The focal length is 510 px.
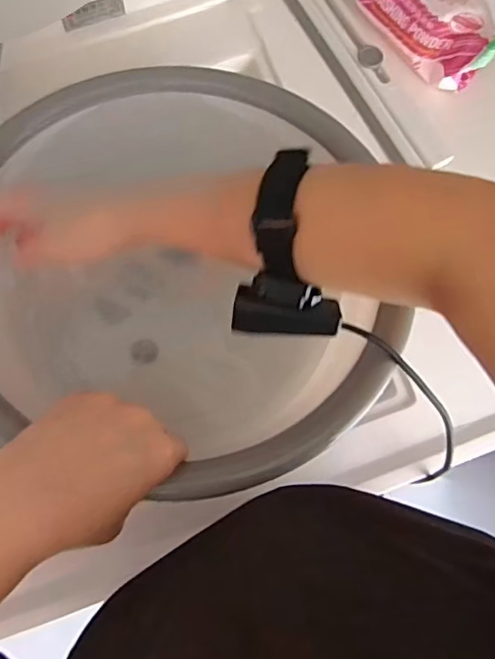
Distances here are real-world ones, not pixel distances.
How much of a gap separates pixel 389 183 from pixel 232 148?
22.9 centimetres

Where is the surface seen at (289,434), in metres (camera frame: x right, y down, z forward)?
(0.025, 0.068, 0.355)

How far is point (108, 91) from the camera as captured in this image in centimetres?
45.3

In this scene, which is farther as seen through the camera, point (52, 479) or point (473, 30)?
point (473, 30)

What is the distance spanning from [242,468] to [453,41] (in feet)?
1.550

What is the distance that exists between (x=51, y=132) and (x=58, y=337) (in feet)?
0.626

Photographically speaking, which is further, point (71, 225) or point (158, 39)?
point (158, 39)

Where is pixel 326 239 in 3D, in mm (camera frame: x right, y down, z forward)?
(42, -53, 290)

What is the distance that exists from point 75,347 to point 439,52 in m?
0.479

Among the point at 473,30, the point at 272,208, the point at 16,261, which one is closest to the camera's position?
the point at 272,208

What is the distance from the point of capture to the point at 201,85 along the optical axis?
46.3 centimetres

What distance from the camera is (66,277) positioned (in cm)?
44.8

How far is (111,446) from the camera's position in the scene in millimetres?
275

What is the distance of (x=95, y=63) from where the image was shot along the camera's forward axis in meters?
0.549

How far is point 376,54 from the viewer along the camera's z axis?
0.549m

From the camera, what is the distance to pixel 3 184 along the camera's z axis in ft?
1.357

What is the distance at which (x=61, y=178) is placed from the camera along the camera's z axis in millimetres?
443

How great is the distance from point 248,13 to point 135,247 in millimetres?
308

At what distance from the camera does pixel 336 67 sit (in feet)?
1.828

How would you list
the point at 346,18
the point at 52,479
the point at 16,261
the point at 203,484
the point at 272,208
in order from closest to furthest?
the point at 52,479 < the point at 272,208 < the point at 203,484 < the point at 16,261 < the point at 346,18

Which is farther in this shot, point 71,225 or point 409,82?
point 409,82

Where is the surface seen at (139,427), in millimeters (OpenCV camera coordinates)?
(-65, 55, 291)

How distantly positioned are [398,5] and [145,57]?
27.7 cm
